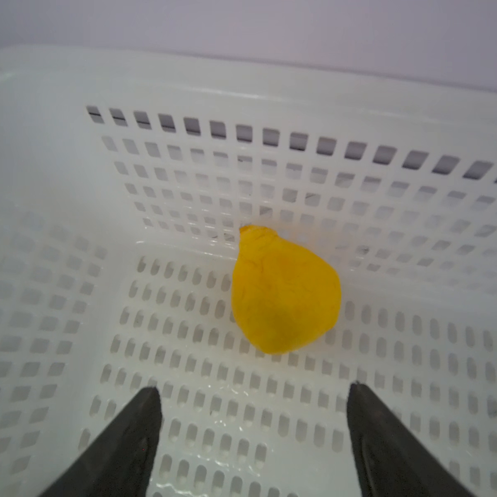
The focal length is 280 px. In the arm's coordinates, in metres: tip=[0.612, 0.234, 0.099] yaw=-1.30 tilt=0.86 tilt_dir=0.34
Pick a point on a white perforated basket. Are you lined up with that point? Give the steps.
White perforated basket: at (29, 129)
Going straight down, the gripper lands at: (256, 384)
Offset right in the picture ≈ -0.090 m
Offset up in the picture ≈ 0.095 m
Picture right, in the arm's axes = (cos(yaw), sin(yaw)) = (cos(-1.30), sin(-1.30)) = (0.267, -0.964)
Picture up, in the arm's axes = (-sin(yaw), cos(yaw)) = (0.964, 0.267)
Move = offset right × picture right + offset up × picture up = -0.090 × (0.267, -0.964) + 0.095 × (0.964, 0.267) = (0.068, 0.112) m
Goal = tip + move = (0.612, 0.234) + (0.068, 0.112) = (0.680, 0.346) m
Length of the move = √(0.068² + 0.112²) = 0.131 m
Lined up (within 0.02 m)? 0.131 ≥ 0.02, so no
